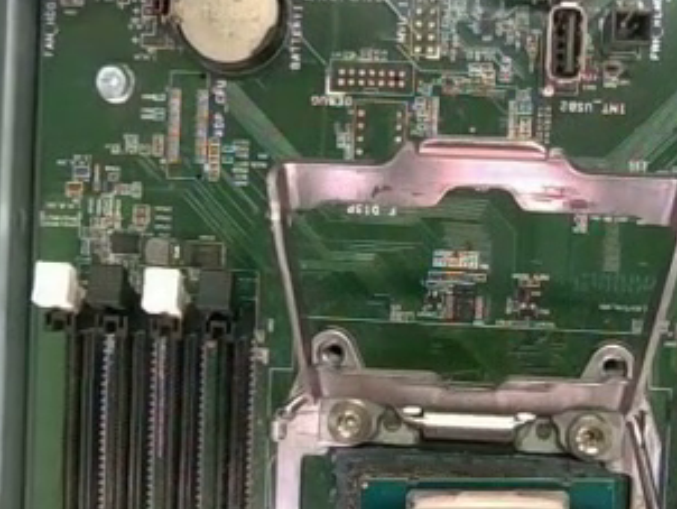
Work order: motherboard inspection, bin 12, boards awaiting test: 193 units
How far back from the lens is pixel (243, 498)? 0.181 m
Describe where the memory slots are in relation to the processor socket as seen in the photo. The memory slots are to the left of the processor socket.
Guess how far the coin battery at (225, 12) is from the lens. 0.175 m
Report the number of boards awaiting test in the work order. 193 units
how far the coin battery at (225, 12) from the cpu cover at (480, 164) 0.058 m
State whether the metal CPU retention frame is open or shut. Open
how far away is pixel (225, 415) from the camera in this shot 0.181 m
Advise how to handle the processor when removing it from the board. Hold it by its edges and lift it straight up, without touching the contacts underneath.
